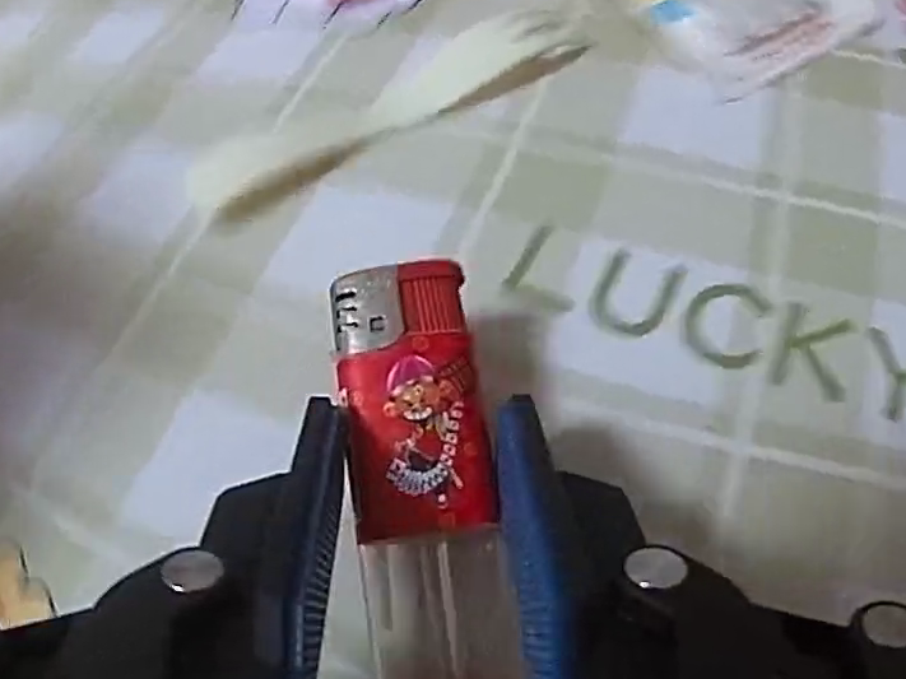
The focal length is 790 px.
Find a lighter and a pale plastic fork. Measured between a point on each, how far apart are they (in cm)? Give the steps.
Lighter: at (421, 475), depth ~ 11.9 cm
Pale plastic fork: at (506, 50), depth ~ 21.7 cm
Difference in the image plane ~ 9.3 cm
Depth difference = 21.7 - 11.9 = 9.8 cm
Straight-line distance = sqrt(difference in the image plane**2 + depth difference**2) = sqrt(9.3**2 + 9.8**2) = 13.5 cm
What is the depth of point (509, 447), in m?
0.111
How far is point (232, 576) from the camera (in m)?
0.079
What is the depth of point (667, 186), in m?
0.175
